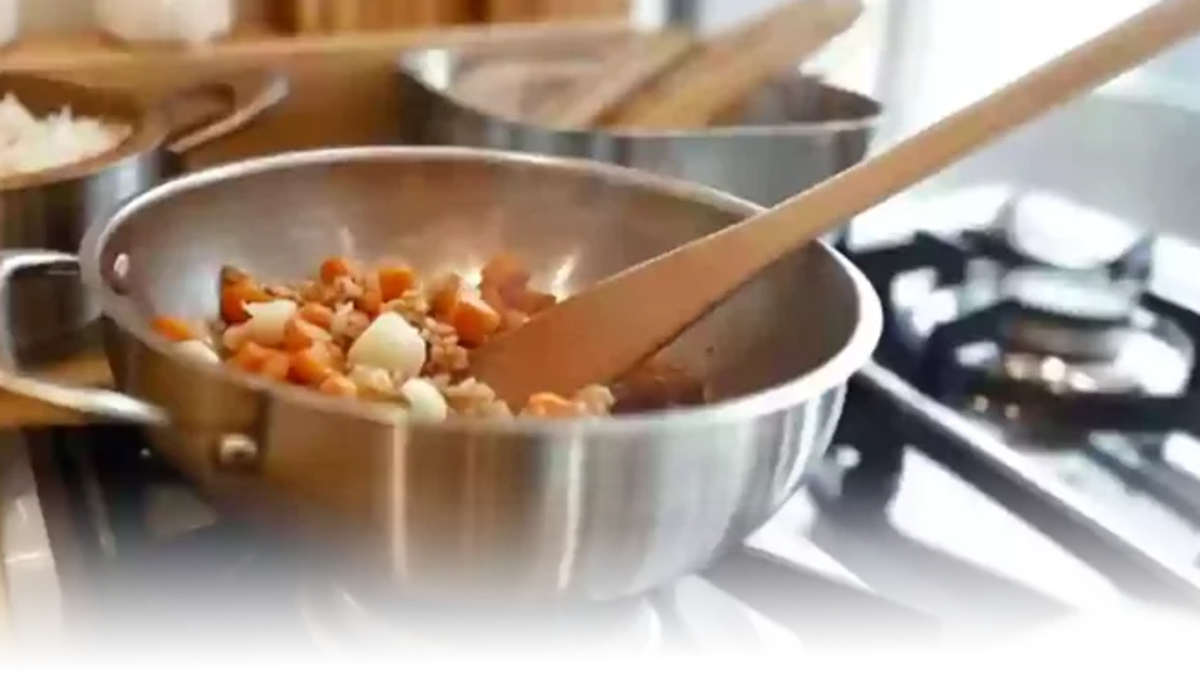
How long is the ground meat at its longest point? A rough figure will do. Use a full sentence. Answer: The longest visible dimension of the ground meat is 23 centimetres.
how far is the ground meat at (397,339) from the stainless steel saucepan at (458,469) in real life
A rough figure will do. Use a full sentence. Answer: The estimated distance from the ground meat at (397,339) to the stainless steel saucepan at (458,469) is 12 centimetres.
Need depth of the stainless steel saucepan at (458,469) from the camera. A rough figure will do. Use a full sentence. Answer: The camera is separated from the stainless steel saucepan at (458,469) by 87 centimetres.
